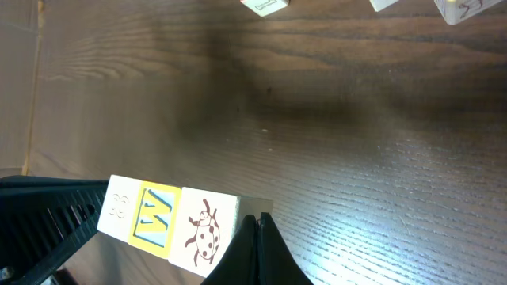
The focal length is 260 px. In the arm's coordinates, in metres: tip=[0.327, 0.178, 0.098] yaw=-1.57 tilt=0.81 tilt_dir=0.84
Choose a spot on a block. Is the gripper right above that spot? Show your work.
Block: pixel (455, 14)
Spot straight below the gripper: (346, 201)
Error right in the picture ≈ 0.064 m
Error up in the picture ≈ 0.107 m
Picture right, in the arm's axes = (cos(yaw), sin(yaw)) = (cos(-1.57), sin(-1.57)) = (0.001, -1.000)
Picture up, in the arm's axes = (-sin(yaw), cos(yaw)) = (1.000, 0.001)
Move = error right * picture right + error up * picture up = 0.064 * (0.001, -1.000) + 0.107 * (1.000, 0.001) = (0.107, -0.064) m
Goal = tip + move = (0.327, 0.178) + (0.107, -0.064) = (0.434, 0.114) m
Distance to move = sqrt(0.107^2 + (-0.064)^2) = 0.125 m
Lined up (within 0.02 m)? 0.125 >= 0.02, so no
